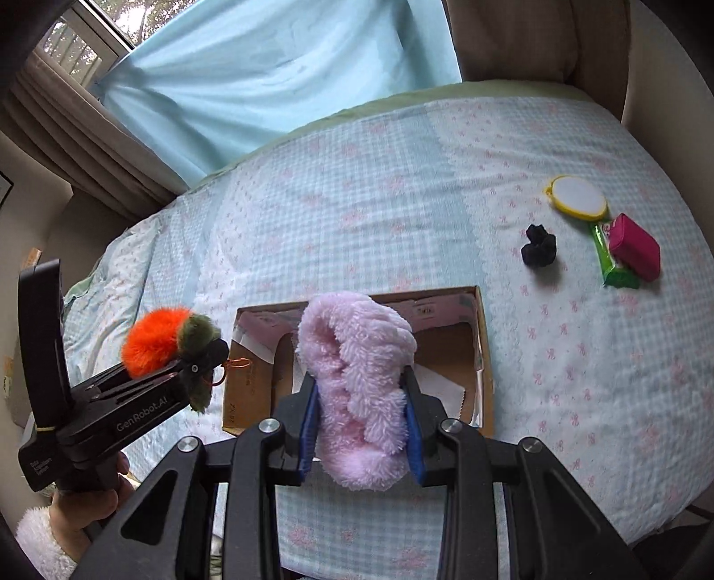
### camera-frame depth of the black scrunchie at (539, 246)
30.4 cm

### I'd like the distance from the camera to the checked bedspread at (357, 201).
49.3 cm

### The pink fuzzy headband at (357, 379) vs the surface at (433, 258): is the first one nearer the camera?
yes

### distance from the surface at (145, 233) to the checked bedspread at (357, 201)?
86.9 cm

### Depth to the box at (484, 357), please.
23.6 cm

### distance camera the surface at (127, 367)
14.0 cm

